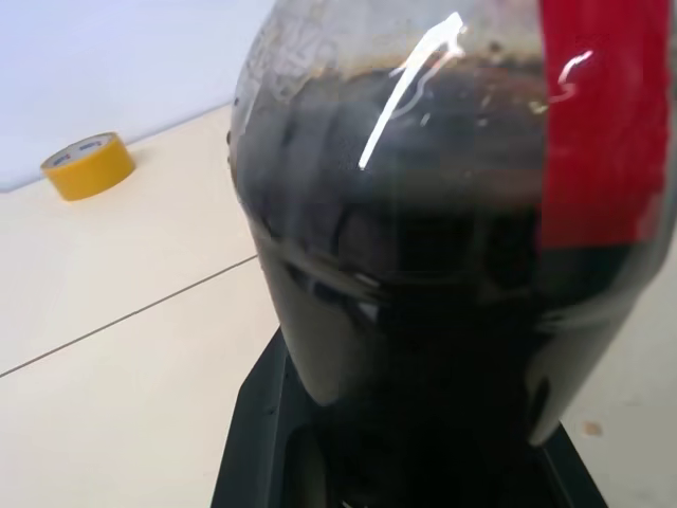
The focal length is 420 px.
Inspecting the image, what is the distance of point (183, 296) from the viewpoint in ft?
0.812

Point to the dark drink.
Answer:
(422,265)

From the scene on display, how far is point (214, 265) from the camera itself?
0.266 m

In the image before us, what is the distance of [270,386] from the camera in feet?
0.217

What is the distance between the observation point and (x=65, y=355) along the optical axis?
232mm

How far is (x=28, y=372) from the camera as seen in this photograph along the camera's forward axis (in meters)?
0.228

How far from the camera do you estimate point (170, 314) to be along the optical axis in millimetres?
237

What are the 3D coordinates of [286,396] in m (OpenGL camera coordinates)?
(-0.008, -0.022, -0.065)

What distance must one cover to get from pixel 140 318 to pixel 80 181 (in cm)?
25.4

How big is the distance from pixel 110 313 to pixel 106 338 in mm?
21

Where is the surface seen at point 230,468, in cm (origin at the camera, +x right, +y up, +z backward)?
(-1.5, -2.9, -5.7)

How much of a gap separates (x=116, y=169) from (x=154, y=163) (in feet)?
0.127

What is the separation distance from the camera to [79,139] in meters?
0.513

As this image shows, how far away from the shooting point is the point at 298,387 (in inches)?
2.63
